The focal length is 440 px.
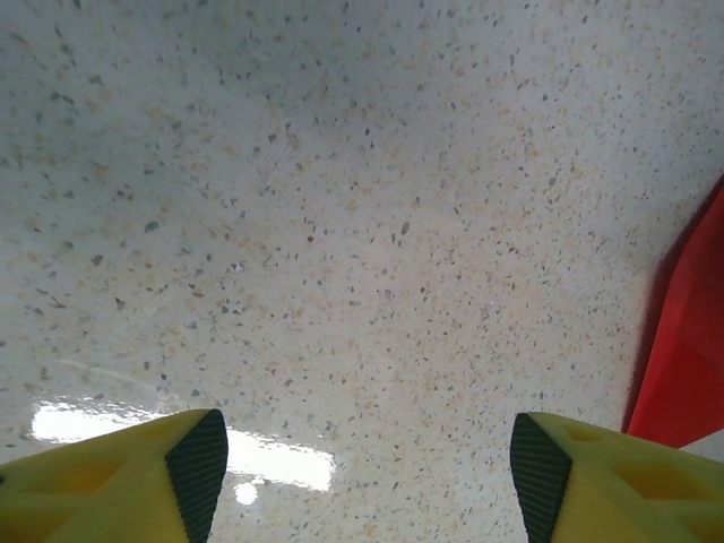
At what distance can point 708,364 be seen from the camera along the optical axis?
27.9 centimetres

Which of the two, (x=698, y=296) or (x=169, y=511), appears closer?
(x=169, y=511)

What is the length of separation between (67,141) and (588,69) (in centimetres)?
21.9

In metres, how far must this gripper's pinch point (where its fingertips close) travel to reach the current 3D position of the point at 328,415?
0.098

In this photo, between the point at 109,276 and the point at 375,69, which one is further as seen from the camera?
the point at 375,69

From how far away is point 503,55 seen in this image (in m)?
0.186

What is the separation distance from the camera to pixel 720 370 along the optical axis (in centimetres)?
27.8

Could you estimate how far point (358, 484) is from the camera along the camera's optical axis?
0.661 feet

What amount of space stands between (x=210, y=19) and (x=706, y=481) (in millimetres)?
162

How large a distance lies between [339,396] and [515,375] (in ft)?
0.333

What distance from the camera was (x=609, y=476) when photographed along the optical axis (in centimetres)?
6.3

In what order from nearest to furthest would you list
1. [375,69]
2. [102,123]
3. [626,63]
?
[102,123] < [375,69] < [626,63]

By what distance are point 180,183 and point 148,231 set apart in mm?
18

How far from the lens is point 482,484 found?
0.240 meters

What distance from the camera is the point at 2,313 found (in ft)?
0.420

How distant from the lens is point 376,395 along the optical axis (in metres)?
0.195

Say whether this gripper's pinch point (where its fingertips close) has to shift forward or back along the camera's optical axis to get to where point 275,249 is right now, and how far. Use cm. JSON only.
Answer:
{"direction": "forward", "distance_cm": 6.7}

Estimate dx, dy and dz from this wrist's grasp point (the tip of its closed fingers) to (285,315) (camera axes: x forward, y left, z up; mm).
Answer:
(75, 30, 17)

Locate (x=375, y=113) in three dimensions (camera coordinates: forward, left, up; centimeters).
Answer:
(16.6, -0.5, 5.9)

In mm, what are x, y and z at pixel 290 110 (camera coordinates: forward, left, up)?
(152, 25, 55)

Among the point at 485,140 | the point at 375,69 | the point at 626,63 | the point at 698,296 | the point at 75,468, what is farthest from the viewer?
the point at 698,296

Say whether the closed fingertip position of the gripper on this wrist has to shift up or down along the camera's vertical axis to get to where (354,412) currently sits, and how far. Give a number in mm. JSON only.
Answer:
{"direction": "down", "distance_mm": 27}

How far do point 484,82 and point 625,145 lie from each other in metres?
0.101

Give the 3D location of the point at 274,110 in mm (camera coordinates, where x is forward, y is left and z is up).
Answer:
(149, 30, 55)

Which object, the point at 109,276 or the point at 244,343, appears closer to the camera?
the point at 109,276

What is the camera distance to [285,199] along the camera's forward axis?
158mm
